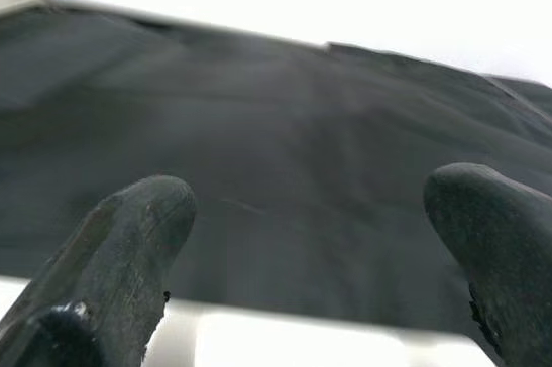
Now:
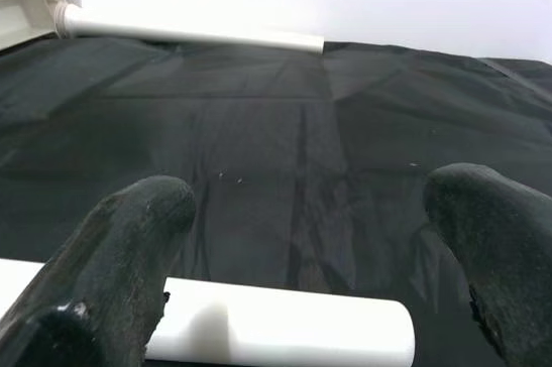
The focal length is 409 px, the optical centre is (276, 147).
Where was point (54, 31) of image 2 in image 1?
[40, 1]
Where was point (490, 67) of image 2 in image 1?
[496, 86]
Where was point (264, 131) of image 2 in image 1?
[269, 141]
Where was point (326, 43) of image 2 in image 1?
[332, 46]
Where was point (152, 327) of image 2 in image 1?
on the gripper
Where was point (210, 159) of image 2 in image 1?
[210, 171]
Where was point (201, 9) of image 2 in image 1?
out of view
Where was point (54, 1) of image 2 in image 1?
out of view
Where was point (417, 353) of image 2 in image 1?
out of view
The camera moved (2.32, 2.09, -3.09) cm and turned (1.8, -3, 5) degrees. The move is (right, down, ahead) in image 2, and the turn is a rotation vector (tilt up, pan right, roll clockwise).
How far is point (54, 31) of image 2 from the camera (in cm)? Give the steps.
Match in image 1: (40, 1)
Lens distortion: small
Without the rotation = (40, 1) rotated by (-1.8, 3, -5) degrees = (59, 39)
Shift in y = 39 − 31 = 8 px, too small to triangulate
Depth by eye ≈ 61.1 cm
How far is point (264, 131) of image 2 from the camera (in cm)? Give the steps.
Match in image 1: (269, 141)
Lens distortion: small
Without the rotation = (269, 141) rotated by (-1.8, 3, -5) degrees = (290, 154)
Shift in x = 290 − 264 = 26 px
Pixels from centre = 290 − 276 = 14 px
Depth = (focal length × move right − pixels from centre × move ahead) ÷ shift = (409 × 2.32 − 14 × (-3.09)) ÷ 26 = (948.88 − (-43.26)) ÷ 26 = 992.14 ÷ 26 = 38.2 cm
